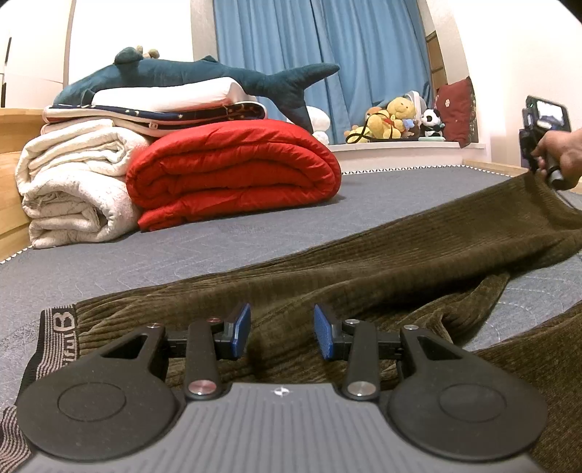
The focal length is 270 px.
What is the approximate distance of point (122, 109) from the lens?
0.705 metres

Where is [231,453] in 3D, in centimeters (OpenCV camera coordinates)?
(-1.2, 4.1, 3.9)

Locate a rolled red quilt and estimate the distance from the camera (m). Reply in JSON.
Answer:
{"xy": [233, 178], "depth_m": 0.691}

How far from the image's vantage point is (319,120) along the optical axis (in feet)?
4.120

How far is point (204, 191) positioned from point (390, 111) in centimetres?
122.3

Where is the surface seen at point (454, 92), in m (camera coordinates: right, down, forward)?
(0.910, -0.827, 1.194)

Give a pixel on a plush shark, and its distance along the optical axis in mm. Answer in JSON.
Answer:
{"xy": [196, 79], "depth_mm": 822}

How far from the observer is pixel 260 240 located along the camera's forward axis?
0.503 meters

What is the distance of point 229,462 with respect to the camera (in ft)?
0.120

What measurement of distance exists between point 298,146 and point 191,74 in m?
0.551

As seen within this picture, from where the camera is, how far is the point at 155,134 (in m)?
0.748

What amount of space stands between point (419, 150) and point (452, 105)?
393 millimetres

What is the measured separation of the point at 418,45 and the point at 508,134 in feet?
3.552

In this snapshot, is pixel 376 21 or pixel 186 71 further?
pixel 376 21

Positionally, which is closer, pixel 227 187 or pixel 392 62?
pixel 227 187

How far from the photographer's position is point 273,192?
2.374ft

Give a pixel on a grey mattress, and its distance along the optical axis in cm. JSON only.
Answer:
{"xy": [182, 247], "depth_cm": 52.0}

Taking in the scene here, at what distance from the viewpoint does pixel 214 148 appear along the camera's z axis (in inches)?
25.42

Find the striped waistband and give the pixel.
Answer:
(58,338)

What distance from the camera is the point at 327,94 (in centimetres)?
173.7

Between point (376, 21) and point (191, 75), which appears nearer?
point (191, 75)
